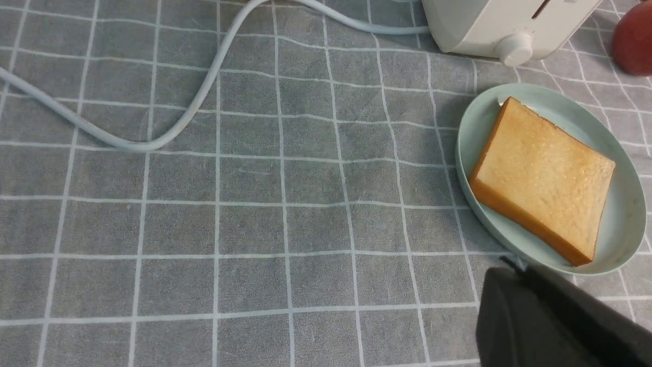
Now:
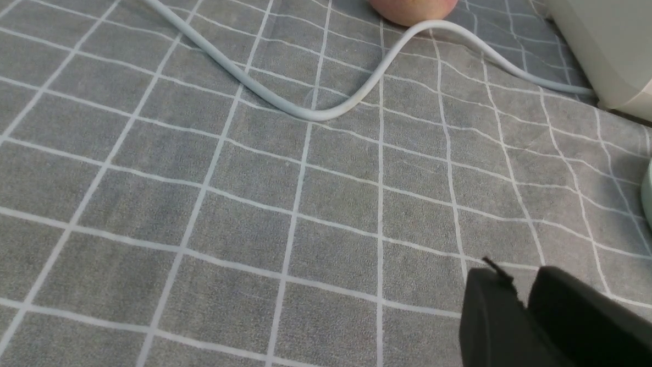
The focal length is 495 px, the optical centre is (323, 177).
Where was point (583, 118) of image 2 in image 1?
[414, 69]
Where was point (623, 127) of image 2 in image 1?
[453, 70]
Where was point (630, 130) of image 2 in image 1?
[459, 70]
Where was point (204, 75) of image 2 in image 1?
[37, 131]
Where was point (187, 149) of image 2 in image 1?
[34, 222]
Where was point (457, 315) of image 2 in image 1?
[278, 312]
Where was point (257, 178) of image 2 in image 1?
[102, 230]
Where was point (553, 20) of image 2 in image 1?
out of view
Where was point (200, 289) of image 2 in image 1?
[66, 349]
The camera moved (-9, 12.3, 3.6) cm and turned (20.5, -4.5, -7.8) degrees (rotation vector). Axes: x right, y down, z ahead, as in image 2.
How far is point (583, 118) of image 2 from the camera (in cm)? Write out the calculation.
Match in image 1: (414, 69)
Lens distortion: small
Corrected for the turn = (414, 69) rotated by (-20.5, 4.5, 7.8) degrees = (456, 264)
Disparity in y = 264 - 118 = 146 px
Pixels from centre = 264 - 177 = 87 px
Depth = (focal length × move down - pixels from centre × move ahead) / disparity = (495 × 12.3 - 87 × 3.6) / 146 = (6088.5 - 313.2) / 146 = 5775.3 / 146 = 39.6 cm
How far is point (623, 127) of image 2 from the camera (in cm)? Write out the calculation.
Match in image 1: (453, 70)
Lens distortion: small
Corrected for the turn = (453, 70) rotated by (-20.5, 4.5, 7.8) degrees = (496, 270)
Disparity in y = 270 - 127 = 143 px
Pixels from centre = 270 - 177 = 93 px
Depth = (focal length × move down - pixels from centre × move ahead) / disparity = (495 × 12.3 - 93 × 3.6) / 143 = (6088.5 - 334.8) / 143 = 5753.7 / 143 = 40.2 cm
